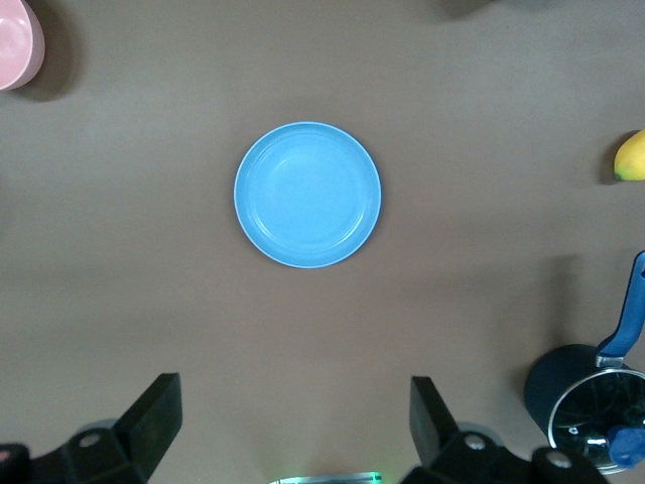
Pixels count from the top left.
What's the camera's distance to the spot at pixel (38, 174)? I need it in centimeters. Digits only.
54.2
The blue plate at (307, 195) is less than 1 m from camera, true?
Yes
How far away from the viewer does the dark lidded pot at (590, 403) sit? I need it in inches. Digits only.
22.3
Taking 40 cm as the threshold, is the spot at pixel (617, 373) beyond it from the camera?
Yes
